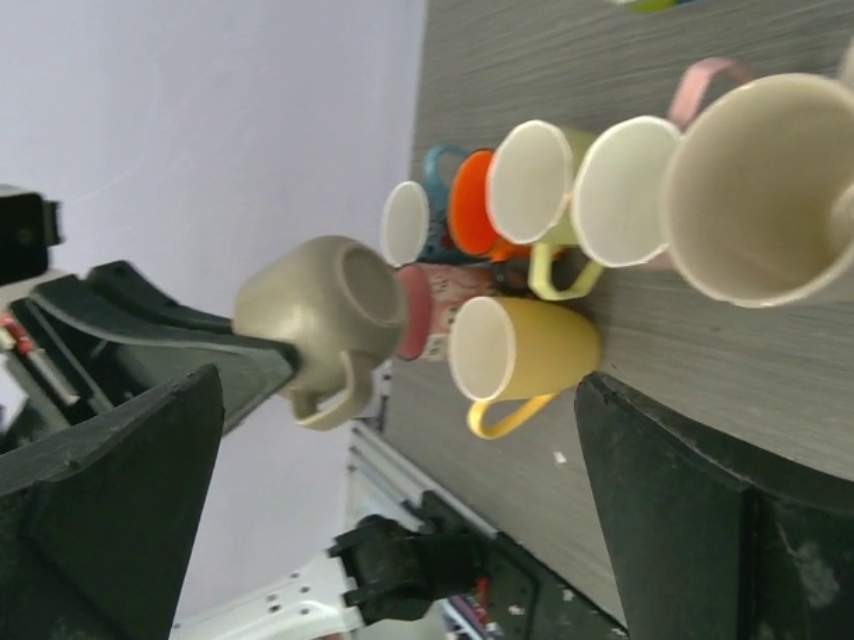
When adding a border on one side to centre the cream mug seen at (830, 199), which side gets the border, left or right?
Right

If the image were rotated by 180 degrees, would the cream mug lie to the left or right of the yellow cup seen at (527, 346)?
Left

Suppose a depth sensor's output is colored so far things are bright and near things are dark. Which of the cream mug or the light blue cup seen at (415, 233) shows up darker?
The cream mug

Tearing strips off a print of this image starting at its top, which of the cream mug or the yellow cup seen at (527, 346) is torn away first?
The cream mug

